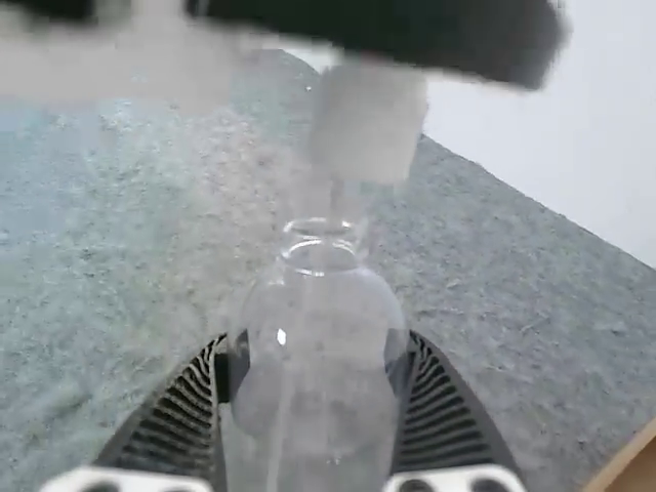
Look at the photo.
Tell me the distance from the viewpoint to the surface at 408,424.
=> ~9.2 cm.
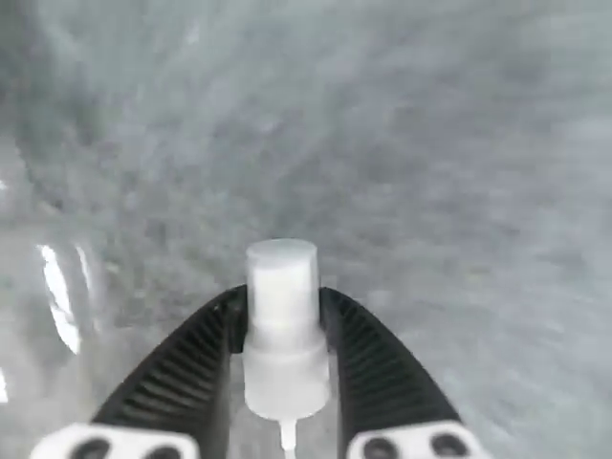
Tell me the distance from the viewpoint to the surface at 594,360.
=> ~16.6 cm.
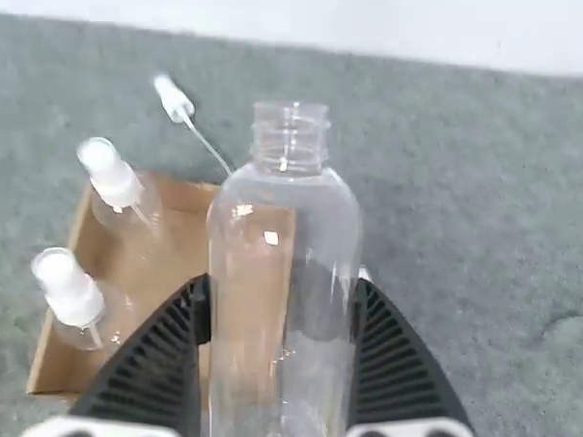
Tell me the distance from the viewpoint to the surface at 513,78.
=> ~49.0 cm.
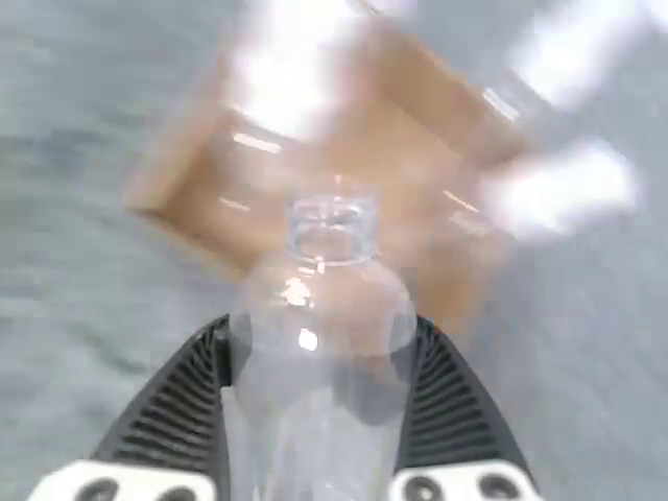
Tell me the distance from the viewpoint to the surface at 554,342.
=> ~29.2 cm.
